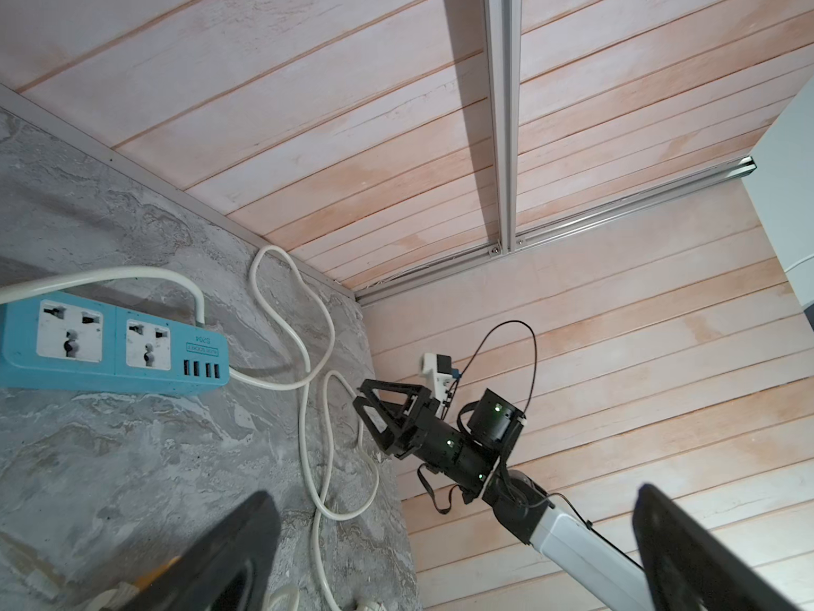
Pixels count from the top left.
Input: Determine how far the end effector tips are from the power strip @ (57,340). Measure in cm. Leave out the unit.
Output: 27.0
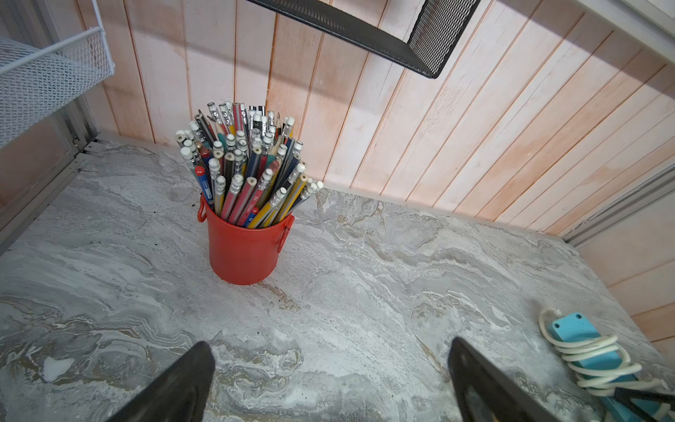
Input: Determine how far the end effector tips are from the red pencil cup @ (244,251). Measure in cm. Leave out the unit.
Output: 18.0
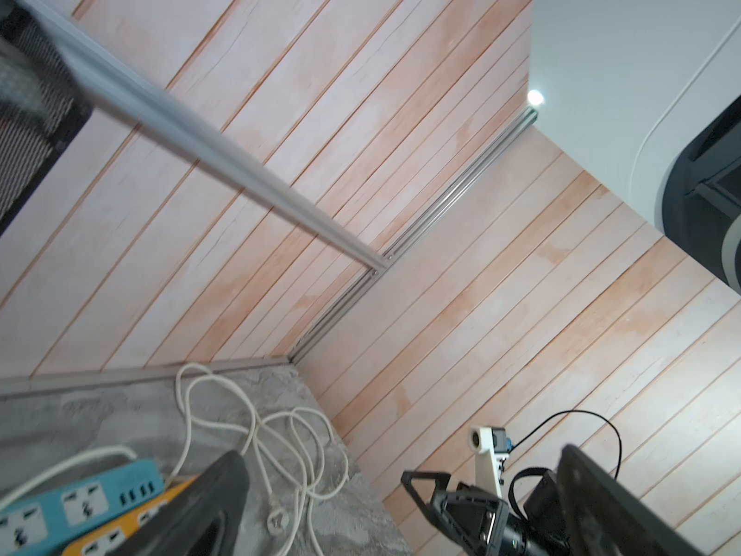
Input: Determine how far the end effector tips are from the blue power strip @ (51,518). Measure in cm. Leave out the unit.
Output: 43.6
